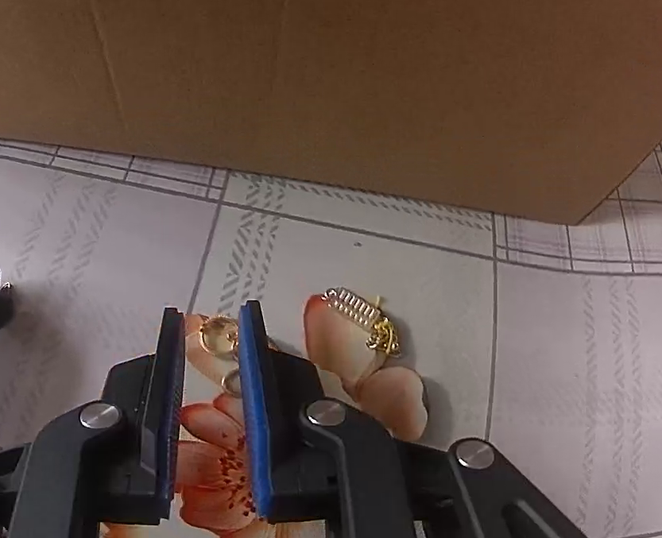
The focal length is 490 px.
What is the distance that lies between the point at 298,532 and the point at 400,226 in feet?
0.335

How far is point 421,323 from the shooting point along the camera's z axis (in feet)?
0.506

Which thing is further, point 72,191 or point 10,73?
point 72,191

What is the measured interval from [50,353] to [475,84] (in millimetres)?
140

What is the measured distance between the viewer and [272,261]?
152mm

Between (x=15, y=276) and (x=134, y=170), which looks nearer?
(x=15, y=276)

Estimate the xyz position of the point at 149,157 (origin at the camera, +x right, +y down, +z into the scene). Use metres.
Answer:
(-0.061, -0.038, 0.154)

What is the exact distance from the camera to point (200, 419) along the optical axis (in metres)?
0.129

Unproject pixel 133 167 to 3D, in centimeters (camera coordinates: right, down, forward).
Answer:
(-6.7, -3.5, 15.5)

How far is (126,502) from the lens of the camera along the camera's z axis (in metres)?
0.066

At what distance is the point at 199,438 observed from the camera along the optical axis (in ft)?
0.418

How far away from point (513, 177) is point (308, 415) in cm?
10.8

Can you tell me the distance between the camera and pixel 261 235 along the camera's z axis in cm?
15.5

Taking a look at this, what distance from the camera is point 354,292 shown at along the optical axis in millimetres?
154

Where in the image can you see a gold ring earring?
(218, 335)

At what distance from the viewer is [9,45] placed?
10.2 centimetres

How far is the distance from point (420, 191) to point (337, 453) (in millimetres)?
107
